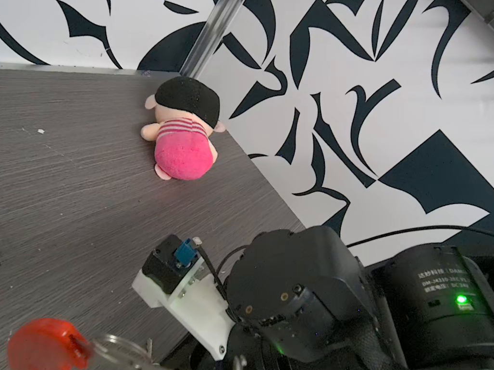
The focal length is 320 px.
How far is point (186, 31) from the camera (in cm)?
70.2
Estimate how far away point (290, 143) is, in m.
0.732
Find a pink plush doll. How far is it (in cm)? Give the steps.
Position in the image: (183, 102)
Edges: (182, 77), (182, 179)
Size in pixels = 179 − 77 = 102 px
Real size ≈ 17.0 cm
Distance = focal length × real size / size in pixels = 320 × 17.0 / 102 = 53.3 cm
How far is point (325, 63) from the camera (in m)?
0.649
